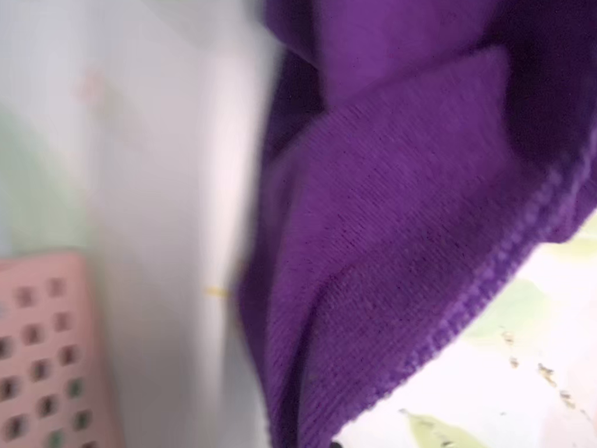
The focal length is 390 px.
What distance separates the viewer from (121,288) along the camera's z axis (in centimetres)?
20.8

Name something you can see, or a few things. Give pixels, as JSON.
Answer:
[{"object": "dishcloth", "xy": [434, 96]}]

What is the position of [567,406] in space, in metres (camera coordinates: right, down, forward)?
(0.109, 0.069, 0.153)

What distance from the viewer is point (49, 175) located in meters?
0.212

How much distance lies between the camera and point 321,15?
12.4 centimetres

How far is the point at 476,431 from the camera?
165 millimetres

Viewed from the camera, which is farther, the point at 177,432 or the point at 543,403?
the point at 177,432

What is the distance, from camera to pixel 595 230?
142 millimetres

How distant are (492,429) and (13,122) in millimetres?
272

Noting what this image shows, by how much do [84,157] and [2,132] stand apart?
53mm

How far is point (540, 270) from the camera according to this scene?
0.150m

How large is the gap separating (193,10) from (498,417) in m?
0.213

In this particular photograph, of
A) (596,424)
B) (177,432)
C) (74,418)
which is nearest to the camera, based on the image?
(596,424)

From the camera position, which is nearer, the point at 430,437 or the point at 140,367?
the point at 430,437

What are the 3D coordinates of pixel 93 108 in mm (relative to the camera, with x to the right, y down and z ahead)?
(-101, -54, 199)

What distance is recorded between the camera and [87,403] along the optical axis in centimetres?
18.7

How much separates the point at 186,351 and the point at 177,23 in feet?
0.483

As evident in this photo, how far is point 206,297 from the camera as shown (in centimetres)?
19.5
